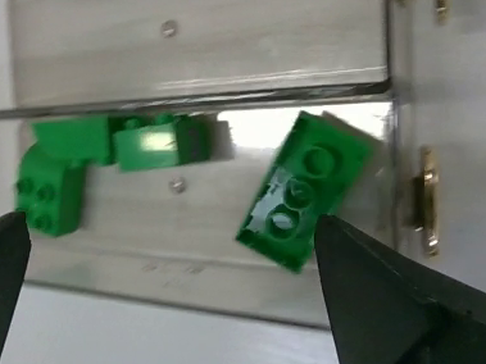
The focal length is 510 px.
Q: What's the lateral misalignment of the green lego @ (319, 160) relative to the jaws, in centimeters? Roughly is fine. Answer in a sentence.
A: The side-to-side move that centers the gripper on the green lego @ (319, 160) is 6cm to the right.
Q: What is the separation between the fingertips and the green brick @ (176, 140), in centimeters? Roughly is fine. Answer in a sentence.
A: From the end effector fingertips to the green brick @ (176, 140) it is 8cm.
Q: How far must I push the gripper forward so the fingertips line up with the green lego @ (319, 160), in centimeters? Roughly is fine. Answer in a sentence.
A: The remaining forward travel before the fingers are even with the green lego @ (319, 160) is 5cm.
